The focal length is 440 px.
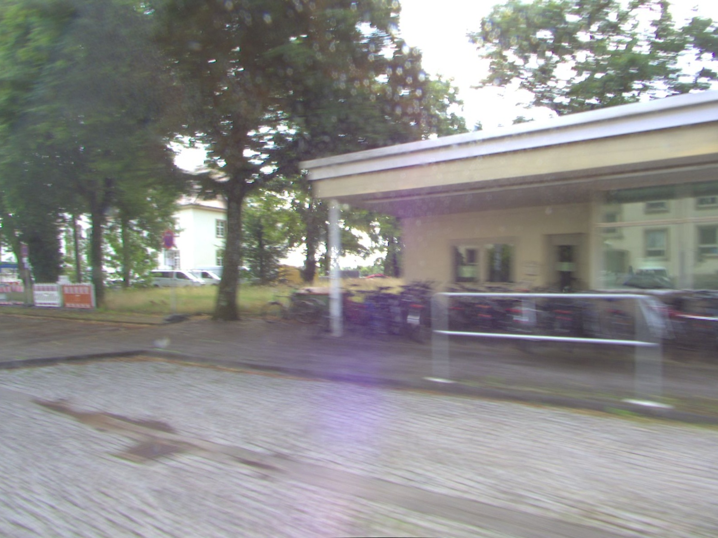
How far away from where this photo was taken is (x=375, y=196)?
978 cm

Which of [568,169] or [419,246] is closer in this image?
[568,169]

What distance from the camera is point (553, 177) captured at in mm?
7722

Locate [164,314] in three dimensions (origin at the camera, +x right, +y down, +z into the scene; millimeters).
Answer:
(-6894, 1569, 16142)

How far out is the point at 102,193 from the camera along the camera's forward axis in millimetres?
23087

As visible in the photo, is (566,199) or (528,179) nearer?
(528,179)

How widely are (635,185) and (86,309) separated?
65.0 feet

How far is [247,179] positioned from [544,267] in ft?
30.3

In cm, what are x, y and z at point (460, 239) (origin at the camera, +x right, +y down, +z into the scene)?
(287, -79, 1227)

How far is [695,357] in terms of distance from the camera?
665 cm

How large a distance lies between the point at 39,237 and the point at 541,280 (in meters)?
29.4

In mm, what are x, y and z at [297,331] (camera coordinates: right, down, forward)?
(-1471, 1451, 10780)

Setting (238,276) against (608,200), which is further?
(238,276)

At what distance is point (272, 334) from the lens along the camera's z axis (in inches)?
412

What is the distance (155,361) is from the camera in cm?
851

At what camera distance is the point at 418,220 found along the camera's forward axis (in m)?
13.0

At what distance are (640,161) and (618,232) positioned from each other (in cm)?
224

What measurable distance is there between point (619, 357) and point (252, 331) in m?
8.00

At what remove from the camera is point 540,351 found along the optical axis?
24.4 feet

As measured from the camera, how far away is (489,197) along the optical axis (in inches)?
391

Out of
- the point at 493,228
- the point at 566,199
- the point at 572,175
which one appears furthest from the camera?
the point at 493,228

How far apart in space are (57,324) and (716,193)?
18.7 m

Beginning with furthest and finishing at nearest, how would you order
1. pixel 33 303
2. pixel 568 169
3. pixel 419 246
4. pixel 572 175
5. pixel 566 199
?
pixel 33 303, pixel 419 246, pixel 566 199, pixel 572 175, pixel 568 169
